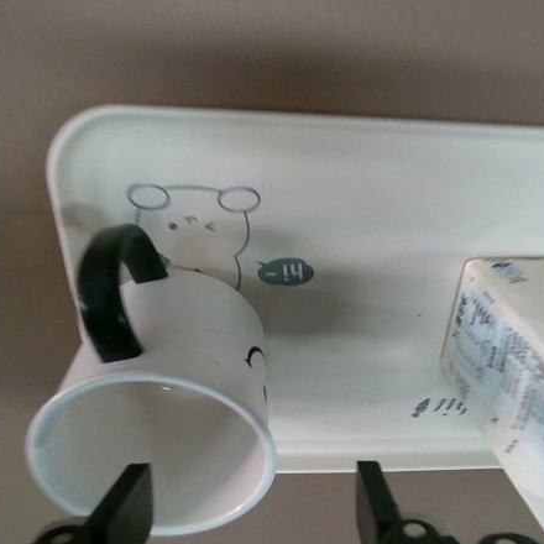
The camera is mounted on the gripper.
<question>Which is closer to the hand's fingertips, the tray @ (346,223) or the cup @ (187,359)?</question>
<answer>The cup</answer>
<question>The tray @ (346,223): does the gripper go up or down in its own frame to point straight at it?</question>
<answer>Up</answer>
